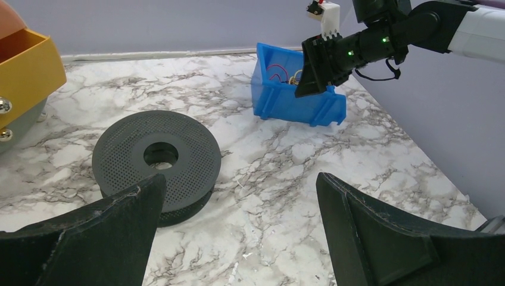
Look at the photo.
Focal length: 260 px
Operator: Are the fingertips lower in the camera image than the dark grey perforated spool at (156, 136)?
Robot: Yes.
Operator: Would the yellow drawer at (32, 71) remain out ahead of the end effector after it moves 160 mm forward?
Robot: Yes.
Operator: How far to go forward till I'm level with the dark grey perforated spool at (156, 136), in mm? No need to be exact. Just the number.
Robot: 217
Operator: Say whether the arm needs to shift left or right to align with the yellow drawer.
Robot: left
